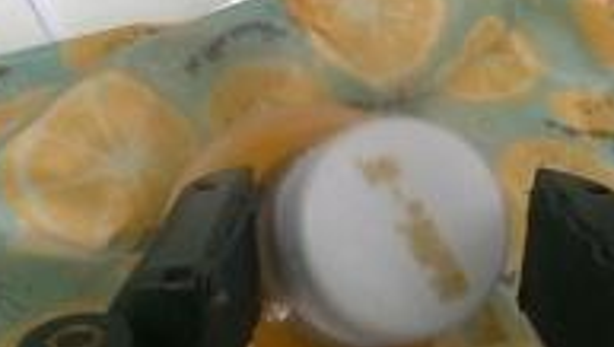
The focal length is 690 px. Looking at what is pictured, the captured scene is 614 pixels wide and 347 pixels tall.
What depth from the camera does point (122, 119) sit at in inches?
6.40

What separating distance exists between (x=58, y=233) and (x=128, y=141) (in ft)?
0.086

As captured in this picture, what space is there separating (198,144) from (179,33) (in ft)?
0.111

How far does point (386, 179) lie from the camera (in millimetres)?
103

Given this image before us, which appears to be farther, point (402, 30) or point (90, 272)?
point (402, 30)

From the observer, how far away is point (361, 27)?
0.675 ft

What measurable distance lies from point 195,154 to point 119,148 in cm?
2.0

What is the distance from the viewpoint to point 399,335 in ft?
0.318

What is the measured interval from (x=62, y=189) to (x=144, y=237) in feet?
0.069

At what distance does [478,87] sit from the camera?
0.756 feet

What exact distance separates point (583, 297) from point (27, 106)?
0.461ft

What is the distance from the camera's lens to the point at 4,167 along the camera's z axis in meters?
0.156

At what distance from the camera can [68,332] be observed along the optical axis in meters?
0.070

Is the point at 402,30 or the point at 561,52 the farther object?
the point at 561,52

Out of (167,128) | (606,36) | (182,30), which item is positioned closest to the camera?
(167,128)

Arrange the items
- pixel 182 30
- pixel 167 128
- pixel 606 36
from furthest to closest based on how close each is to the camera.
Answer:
pixel 606 36 → pixel 182 30 → pixel 167 128

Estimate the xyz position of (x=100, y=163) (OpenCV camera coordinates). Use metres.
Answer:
(-0.047, -0.002, 0.159)

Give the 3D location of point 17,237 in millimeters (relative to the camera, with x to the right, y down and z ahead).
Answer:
(-64, 14, 153)

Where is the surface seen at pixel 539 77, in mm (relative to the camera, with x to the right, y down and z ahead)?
(80, -33, 236)

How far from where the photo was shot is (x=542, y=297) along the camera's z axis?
0.099 m

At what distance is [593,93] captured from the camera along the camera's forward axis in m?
0.225

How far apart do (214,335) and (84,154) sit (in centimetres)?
9.4
